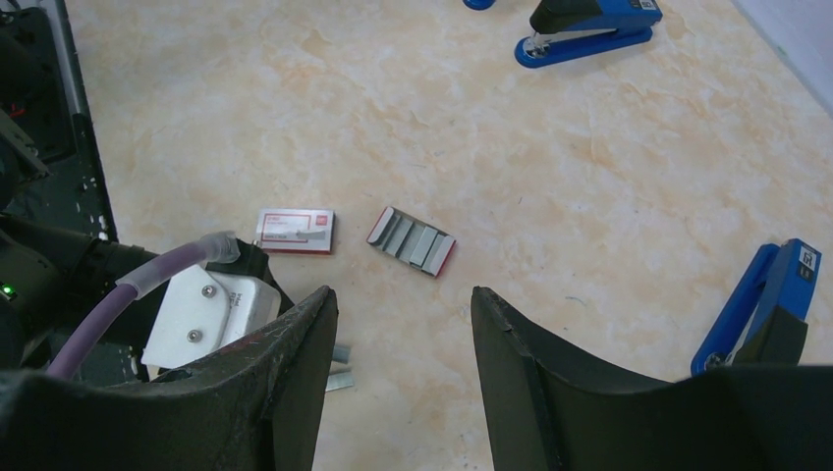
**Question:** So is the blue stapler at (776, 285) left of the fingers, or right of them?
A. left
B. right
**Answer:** B

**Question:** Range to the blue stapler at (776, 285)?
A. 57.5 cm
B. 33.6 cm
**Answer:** B

